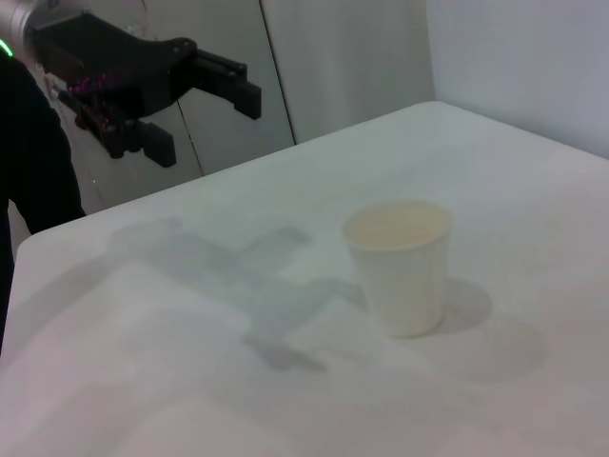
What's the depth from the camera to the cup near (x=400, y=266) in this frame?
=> 36.6 centimeters.
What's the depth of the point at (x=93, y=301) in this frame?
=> 53.8 centimeters.
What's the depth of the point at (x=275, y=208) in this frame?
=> 62.9 centimeters.
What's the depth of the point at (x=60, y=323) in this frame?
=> 51.6 centimeters.
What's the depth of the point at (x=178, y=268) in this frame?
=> 55.8 centimeters.
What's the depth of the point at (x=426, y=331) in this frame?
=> 41.0 centimeters.
